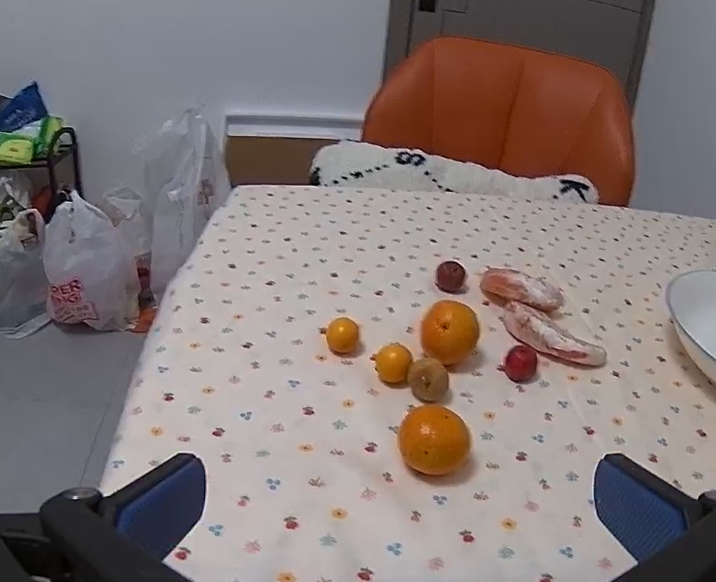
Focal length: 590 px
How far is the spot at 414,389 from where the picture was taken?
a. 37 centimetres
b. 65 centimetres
a.
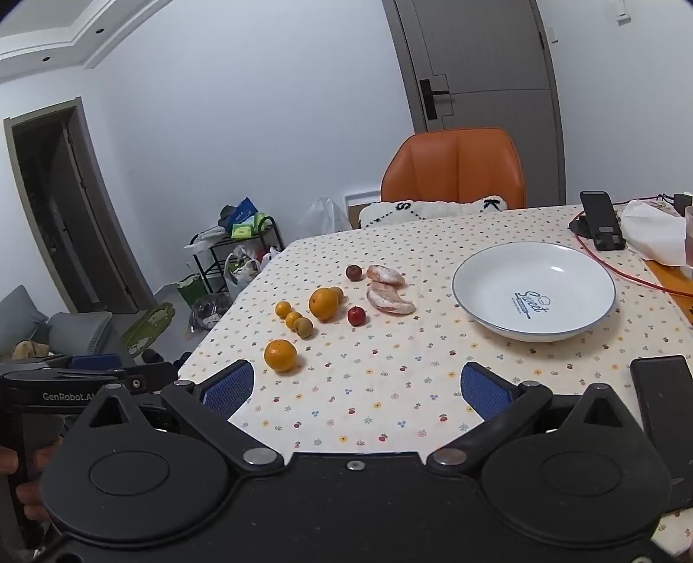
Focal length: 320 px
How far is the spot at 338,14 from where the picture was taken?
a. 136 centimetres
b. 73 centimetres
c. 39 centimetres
a.
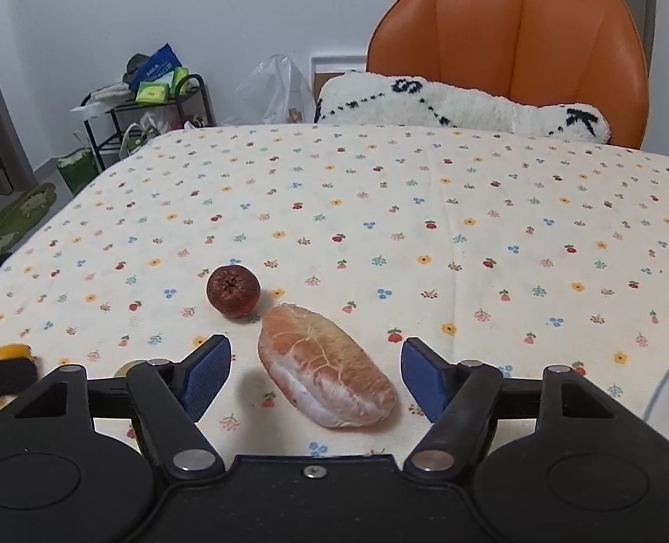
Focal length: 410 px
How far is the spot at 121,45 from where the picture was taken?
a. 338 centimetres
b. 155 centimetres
b.
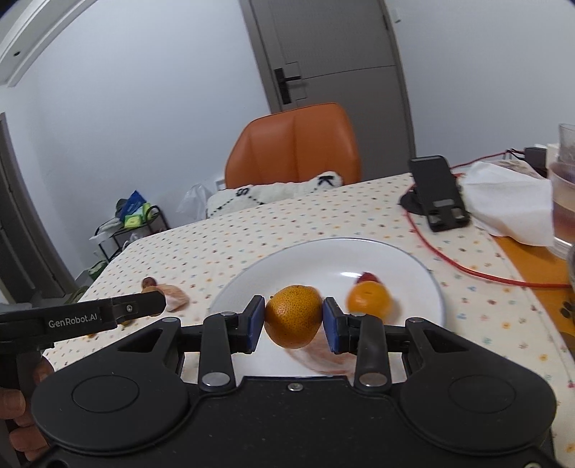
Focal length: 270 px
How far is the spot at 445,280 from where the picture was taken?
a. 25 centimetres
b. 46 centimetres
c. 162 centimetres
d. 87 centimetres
a.
